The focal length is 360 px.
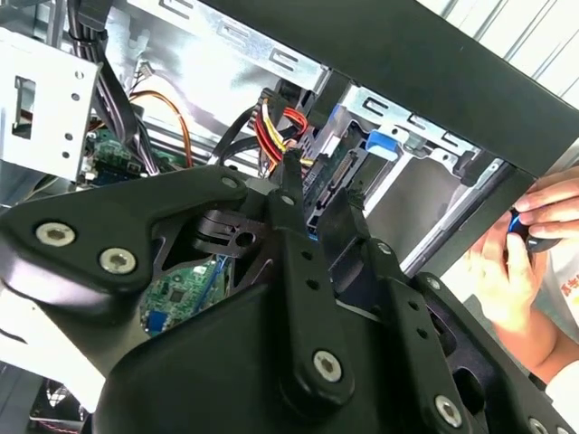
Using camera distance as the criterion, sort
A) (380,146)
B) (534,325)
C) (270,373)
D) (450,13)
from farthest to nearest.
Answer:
(534,325), (450,13), (380,146), (270,373)

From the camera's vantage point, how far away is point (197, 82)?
0.309 meters

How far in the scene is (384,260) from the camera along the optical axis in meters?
0.119

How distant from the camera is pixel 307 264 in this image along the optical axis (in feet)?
0.287

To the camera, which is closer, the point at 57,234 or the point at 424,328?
the point at 57,234

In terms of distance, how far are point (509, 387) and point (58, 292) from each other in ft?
0.325

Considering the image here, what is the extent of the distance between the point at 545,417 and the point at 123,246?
0.099 metres

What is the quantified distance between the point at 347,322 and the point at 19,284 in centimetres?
6.7

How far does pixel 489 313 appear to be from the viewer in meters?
0.502

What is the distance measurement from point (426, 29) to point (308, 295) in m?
0.122

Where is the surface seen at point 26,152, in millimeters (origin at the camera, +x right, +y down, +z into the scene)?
(-121, -29, 165)

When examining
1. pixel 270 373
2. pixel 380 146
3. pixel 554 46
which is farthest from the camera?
pixel 554 46

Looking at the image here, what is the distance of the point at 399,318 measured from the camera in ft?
0.283

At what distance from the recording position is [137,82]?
0.293 metres

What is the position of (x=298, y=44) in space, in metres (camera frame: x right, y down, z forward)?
(0.004, -0.067, 0.140)

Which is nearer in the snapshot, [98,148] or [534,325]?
[98,148]

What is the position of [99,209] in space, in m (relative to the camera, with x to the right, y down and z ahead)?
(-0.040, -0.001, 0.075)

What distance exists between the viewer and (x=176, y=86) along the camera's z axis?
0.309m

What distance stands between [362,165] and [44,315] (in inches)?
6.54

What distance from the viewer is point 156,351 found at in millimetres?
59

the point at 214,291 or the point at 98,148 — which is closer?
the point at 98,148

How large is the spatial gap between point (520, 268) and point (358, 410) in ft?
1.382

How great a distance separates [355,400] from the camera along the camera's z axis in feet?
0.222
